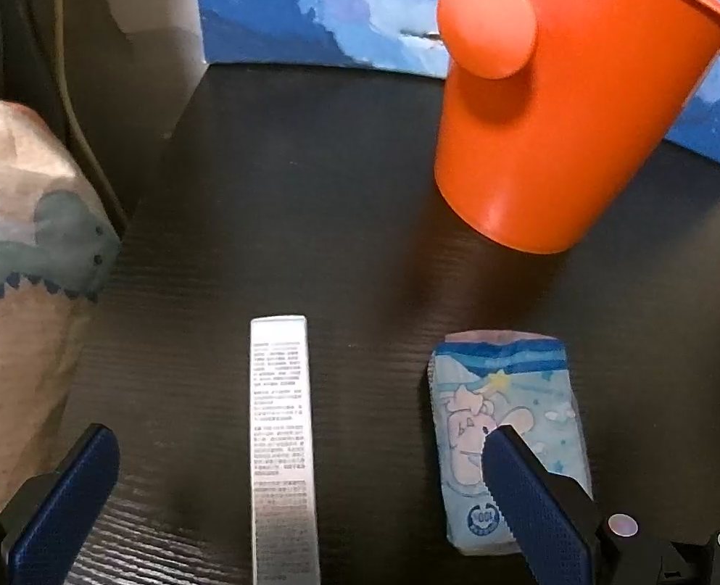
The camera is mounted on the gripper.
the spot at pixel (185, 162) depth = 22 cm
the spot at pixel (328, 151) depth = 23 cm
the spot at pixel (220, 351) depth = 16 cm
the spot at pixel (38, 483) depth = 7 cm
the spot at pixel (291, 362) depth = 14 cm
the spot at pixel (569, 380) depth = 16 cm
